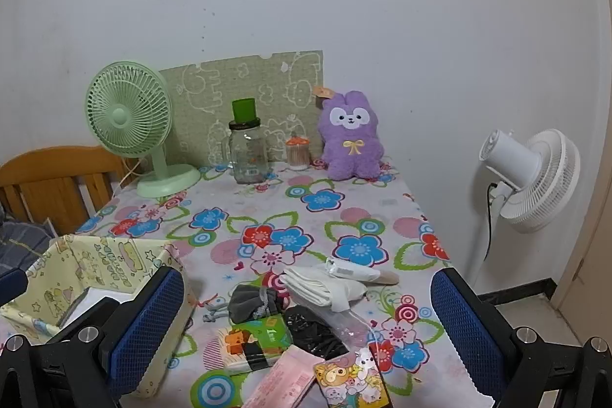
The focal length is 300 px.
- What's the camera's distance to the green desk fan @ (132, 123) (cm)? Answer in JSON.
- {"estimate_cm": 53.7}
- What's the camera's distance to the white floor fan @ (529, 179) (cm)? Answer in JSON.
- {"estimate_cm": 59.8}
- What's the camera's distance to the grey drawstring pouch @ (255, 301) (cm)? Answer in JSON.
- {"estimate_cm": 30.3}
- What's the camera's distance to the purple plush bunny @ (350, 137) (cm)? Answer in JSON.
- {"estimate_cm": 65.0}
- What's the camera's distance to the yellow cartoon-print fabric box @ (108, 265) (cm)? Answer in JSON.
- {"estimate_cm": 32.0}
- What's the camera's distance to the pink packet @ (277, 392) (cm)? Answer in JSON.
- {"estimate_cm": 21.8}
